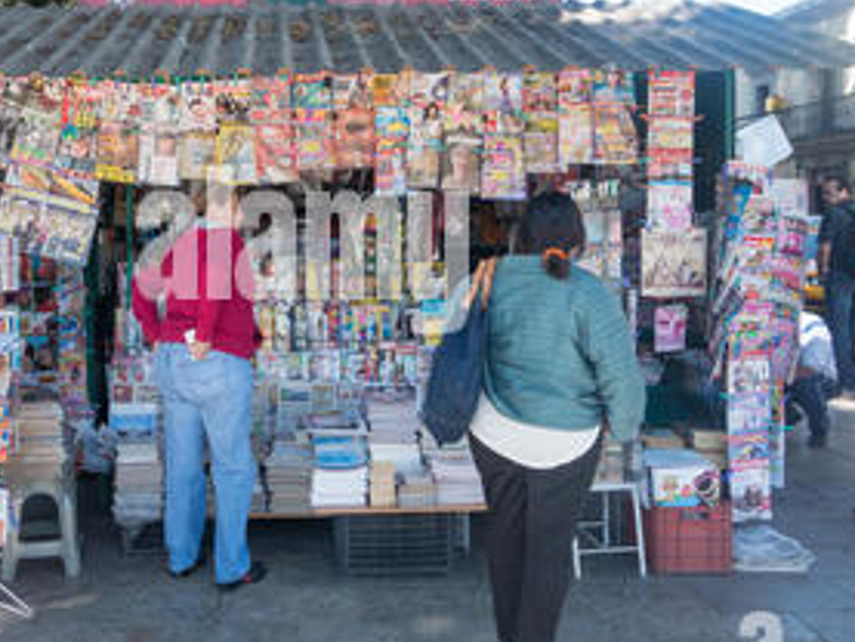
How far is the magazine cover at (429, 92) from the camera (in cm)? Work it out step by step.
Endpoints: (429, 72), (429, 119)
Physical span ≈ 25.0 cm
Span in pixels = 119 - 72 = 47 px
Focal length ≈ 960 px
Distance from the camera = focal length × physical span / span in pixels = 960 × 25.0 / 47 = 510.6 cm
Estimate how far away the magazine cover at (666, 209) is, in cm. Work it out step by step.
Endpoints: (669, 181), (669, 231)
Physical span ≈ 26.5 cm
Span in pixels = 231 - 181 = 50 px
Distance from the camera = focal length × physical span / span in pixels = 960 × 26.5 / 50 = 508.8 cm
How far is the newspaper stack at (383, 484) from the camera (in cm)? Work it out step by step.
Endpoints: (383, 461), (383, 508)
Physical span ≈ 22.8 cm
Span in pixels = 508 - 461 = 47 px
Distance from the camera = focal length × physical span / span in pixels = 960 × 22.8 / 47 = 465.7 cm
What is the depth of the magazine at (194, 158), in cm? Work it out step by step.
Endpoints: (196, 131), (196, 180)
Physical span ≈ 26.0 cm
Span in pixels = 180 - 131 = 49 px
Distance from the camera = focal length × physical span / span in pixels = 960 × 26.0 / 49 = 509.4 cm
